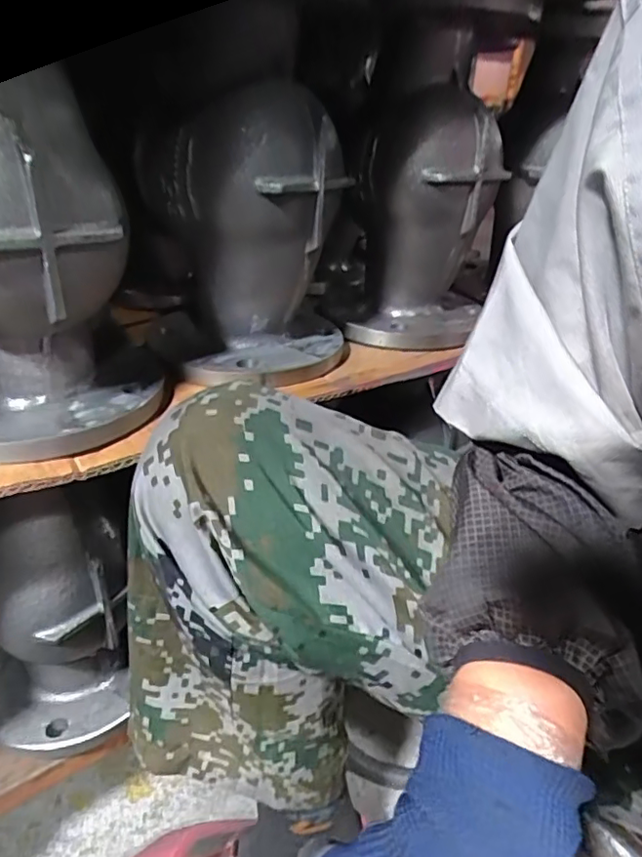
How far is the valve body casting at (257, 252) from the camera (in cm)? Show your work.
Endpoints: (274, 79), (274, 387)
Physical span ~ 24.3 cm
Span in pixels = 387 - 79 = 308 px
Focal length ~ 560 px
Depth = focal length * physical span / span in pixels = 560 * 24.3 / 308 = 44.2 cm
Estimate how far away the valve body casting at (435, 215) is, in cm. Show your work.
Endpoints: (454, 81), (394, 349)
Physical span ~ 25.6 cm
Span in pixels = sqrt((454 - 394)**2 + (349 - 81)**2) = 275 px
Depth = focal length * physical span / span in pixels = 560 * 25.6 / 275 = 52.1 cm
